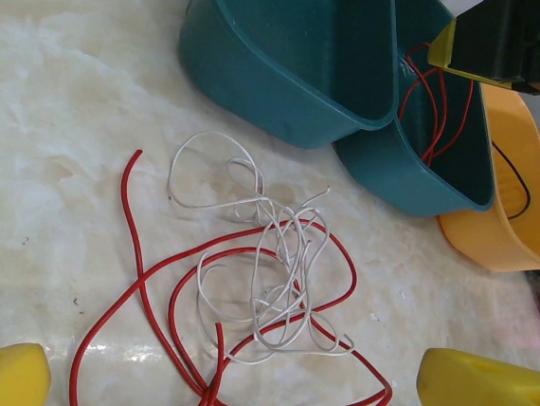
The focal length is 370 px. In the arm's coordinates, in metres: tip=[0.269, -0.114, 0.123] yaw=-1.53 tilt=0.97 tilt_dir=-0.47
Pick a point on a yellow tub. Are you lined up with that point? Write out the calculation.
Yellow tub: at (503, 244)
Spot straight below the gripper: (98, 364)
Gap right in the image ~ 0.361 m
Gap up in the image ~ 0.111 m
Image right, in the arm's axes = (cos(yaw), sin(yaw)) = (cos(-1.53), sin(-1.53)) = (0.041, -0.999)
Image up, in the arm's axes = (-sin(yaw), cos(yaw)) = (0.999, 0.041)
Move = gap right * image right + gap up * image up = 0.361 * (0.041, -0.999) + 0.111 * (0.999, 0.041) = (0.126, -0.356) m
Target = tip + move = (0.269, -0.114) + (0.126, -0.356) = (0.395, -0.470) m
Distance to move = sqrt(0.126**2 + (-0.356)**2) = 0.378 m
Lined up (within 0.02 m)? 0.378 >= 0.02, so no
